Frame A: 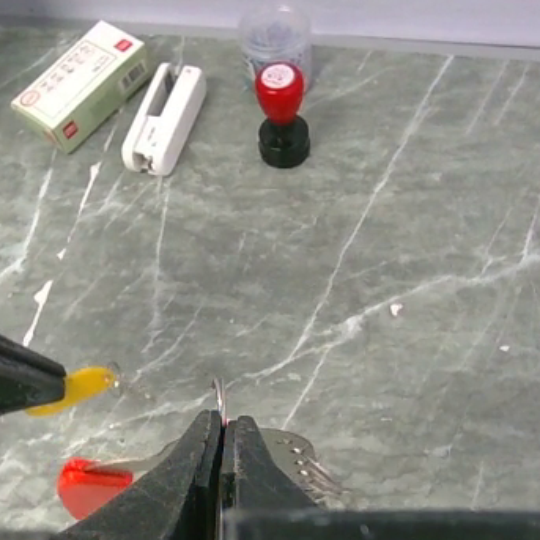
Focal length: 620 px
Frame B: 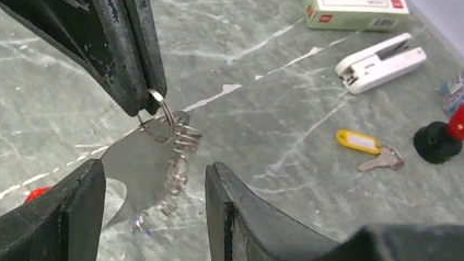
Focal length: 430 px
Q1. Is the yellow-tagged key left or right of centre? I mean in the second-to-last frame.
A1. left

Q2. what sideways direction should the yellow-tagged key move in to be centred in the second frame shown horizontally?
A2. left

